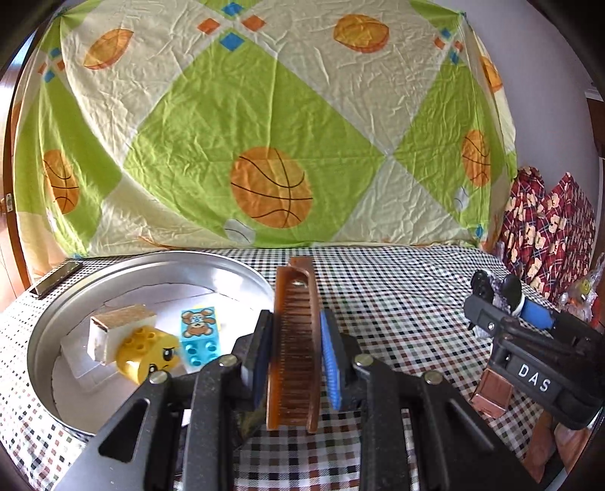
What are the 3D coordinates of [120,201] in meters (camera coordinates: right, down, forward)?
(-0.377, -0.123, 0.380)

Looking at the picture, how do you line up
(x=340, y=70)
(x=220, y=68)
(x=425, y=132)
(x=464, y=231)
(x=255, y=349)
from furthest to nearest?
1. (x=464, y=231)
2. (x=425, y=132)
3. (x=340, y=70)
4. (x=220, y=68)
5. (x=255, y=349)

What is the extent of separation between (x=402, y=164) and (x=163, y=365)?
0.535 metres

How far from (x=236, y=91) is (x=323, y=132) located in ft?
0.601

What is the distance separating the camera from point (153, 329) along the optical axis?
7.06 inches

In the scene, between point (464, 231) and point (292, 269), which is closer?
point (292, 269)

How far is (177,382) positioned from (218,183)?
39.1cm

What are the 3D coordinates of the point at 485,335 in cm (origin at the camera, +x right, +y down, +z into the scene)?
(14.9, 6.1, 12.8)

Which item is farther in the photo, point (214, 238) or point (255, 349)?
point (214, 238)

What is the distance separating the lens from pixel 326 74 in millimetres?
339

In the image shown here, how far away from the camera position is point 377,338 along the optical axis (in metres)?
0.246

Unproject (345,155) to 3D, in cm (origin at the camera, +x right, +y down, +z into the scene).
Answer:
(9.6, -20.1, 41.3)

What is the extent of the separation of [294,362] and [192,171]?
397 mm

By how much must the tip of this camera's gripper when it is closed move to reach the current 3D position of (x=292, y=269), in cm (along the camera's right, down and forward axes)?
(-0.2, -2.8, 0.6)

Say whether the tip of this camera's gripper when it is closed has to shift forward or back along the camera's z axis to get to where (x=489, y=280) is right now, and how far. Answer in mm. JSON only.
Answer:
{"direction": "forward", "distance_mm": 20}

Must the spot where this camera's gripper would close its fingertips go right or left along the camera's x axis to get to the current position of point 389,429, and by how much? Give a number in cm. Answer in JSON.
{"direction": "right", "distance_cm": 2.5}

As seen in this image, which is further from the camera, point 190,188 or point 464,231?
point 464,231

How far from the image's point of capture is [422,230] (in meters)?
0.508

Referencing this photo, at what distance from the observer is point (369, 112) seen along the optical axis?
0.383 m

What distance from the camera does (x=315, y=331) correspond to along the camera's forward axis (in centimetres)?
11.3

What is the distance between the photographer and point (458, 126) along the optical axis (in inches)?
16.10

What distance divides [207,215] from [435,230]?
540 mm

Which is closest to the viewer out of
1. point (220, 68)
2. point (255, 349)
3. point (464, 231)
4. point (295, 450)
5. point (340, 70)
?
point (255, 349)

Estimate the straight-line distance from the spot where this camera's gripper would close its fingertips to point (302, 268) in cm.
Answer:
3.0

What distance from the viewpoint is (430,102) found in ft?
1.254

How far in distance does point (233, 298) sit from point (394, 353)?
211mm

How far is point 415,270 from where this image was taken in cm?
41.0
